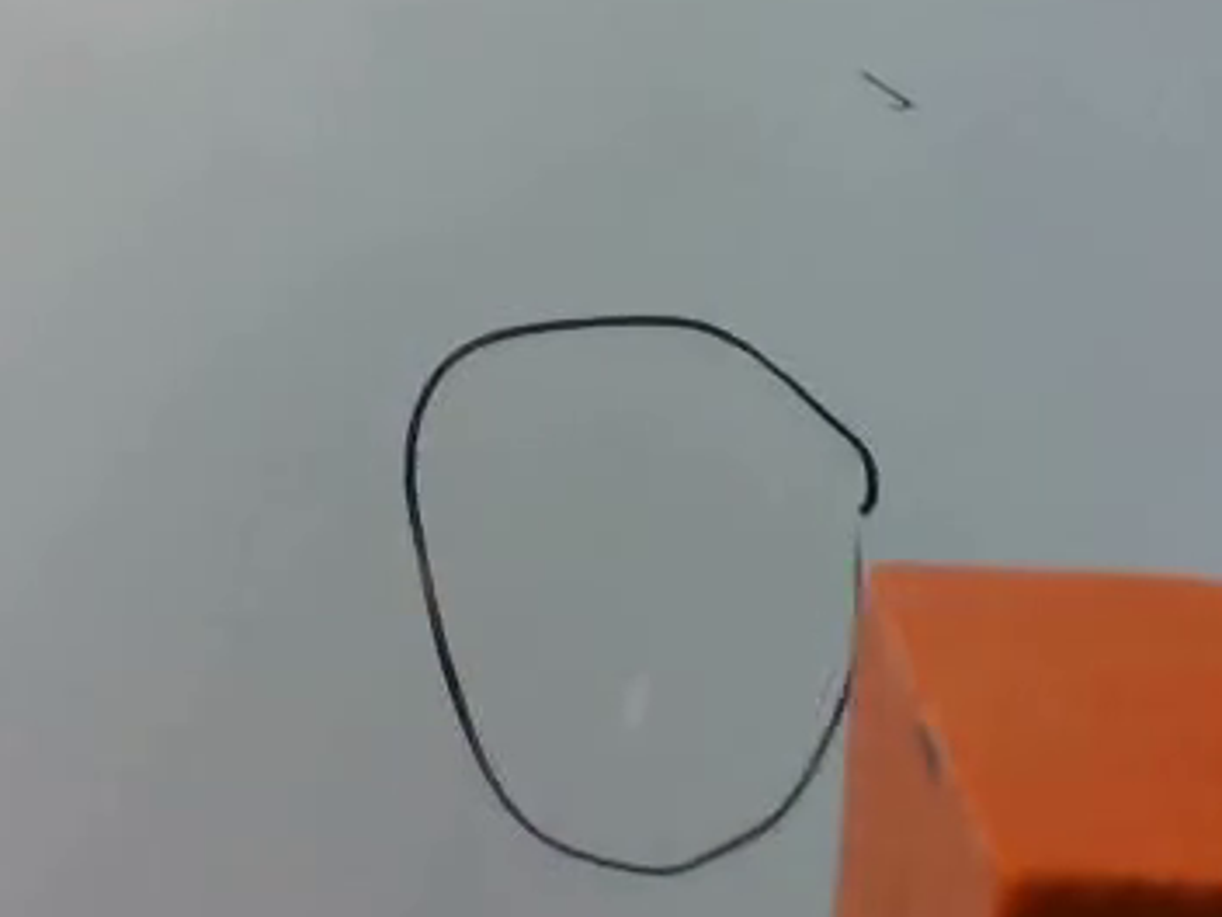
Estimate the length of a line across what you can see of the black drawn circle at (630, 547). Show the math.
Physical size ≈ 10.8 cm
Endpoints: (587, 864), (662, 314)
Apparent size = sqrt((662 - 587)^2 + (864 - 314)^2) = 555 px
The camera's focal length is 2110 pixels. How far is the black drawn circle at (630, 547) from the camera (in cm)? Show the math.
Distance from the camera = focal length * physical size / apparent size = 2110 * 10.8 / 555 = 41.1 cm
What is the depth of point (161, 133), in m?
0.41
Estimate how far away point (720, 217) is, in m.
0.42
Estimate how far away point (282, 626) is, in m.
0.39
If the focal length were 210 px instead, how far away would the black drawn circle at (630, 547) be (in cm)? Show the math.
Distance from the camera = focal length * physical size / apparent size = 210 * 10.8 / 555 = 4.1 cm
